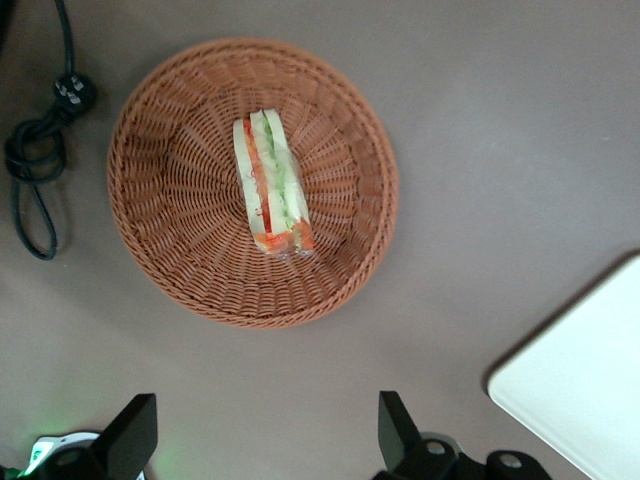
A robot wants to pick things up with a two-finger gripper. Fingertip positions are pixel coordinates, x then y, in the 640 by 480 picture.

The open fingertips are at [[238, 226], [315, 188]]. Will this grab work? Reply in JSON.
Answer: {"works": true}

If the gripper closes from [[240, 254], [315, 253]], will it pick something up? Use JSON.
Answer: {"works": false, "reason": "slips"}

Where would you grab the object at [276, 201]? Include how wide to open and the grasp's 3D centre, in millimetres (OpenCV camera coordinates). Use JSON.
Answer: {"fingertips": [[232, 197], [311, 192]], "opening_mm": 70, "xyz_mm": [-45, -44, 340]}

